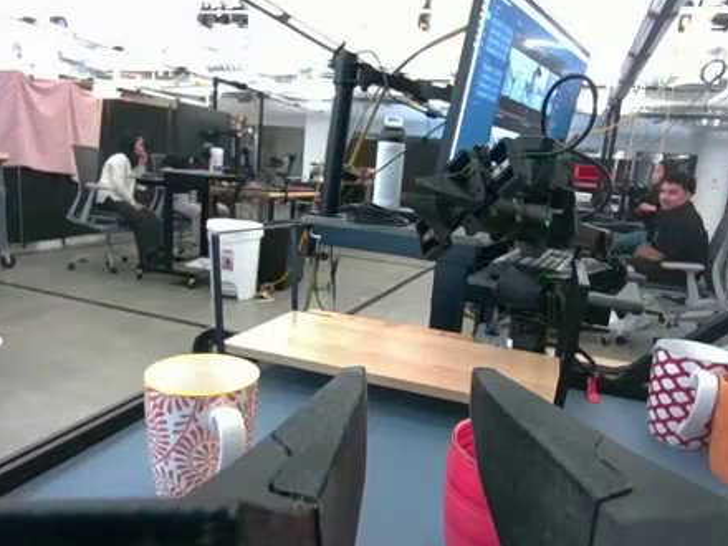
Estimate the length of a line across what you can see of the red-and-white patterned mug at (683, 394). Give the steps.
True size ≈ 11.8 cm
Endpoints: (668, 442), (701, 343)
Size in pixels = sqrt((701 - 668)^2 + (442 - 343)^2) = 104 px
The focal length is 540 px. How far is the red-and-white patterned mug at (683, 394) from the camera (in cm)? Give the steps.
Depth = focal length * true size / size in pixels = 540 * 11.8 / 104 = 61.3 cm
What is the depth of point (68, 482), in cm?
43.3
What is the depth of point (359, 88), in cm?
133.2
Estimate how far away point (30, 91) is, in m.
4.328
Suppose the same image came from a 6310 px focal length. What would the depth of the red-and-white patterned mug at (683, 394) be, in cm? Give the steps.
Depth = focal length * true size / size in pixels = 6310 * 11.8 / 104 = 715.9 cm
